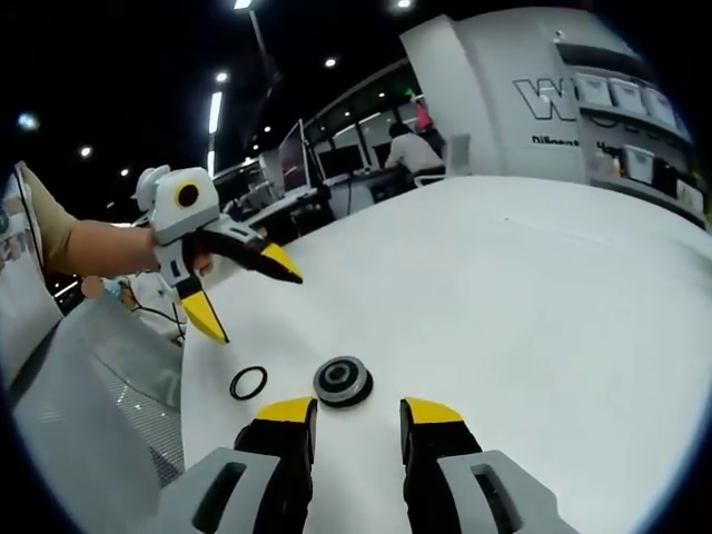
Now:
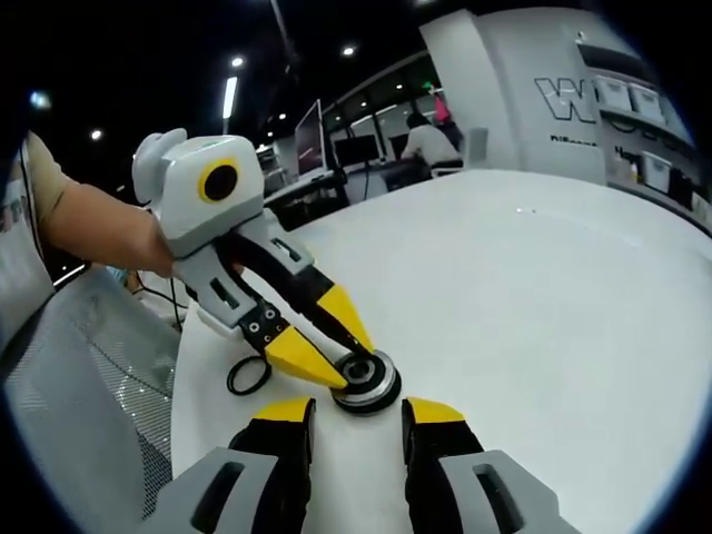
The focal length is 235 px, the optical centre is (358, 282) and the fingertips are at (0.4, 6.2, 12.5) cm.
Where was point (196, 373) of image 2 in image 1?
[200, 382]
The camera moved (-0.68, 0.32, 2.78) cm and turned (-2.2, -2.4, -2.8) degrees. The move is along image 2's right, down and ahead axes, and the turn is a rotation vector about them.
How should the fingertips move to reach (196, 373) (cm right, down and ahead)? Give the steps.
Same point in image 1: (200, 382)
Lens distortion: too large to triangulate
Depth by eye ≈ 19.1 cm
Right of the camera ≈ -17.1 cm
Down from the camera ≈ 9.5 cm
Offset = (right, down, depth) - fingertips = (-17.1, 9.5, 19.1) - (0.4, 6.2, 12.5) = (-17.5, 3.3, 6.6) cm
Is that point where the fingertips would close? no
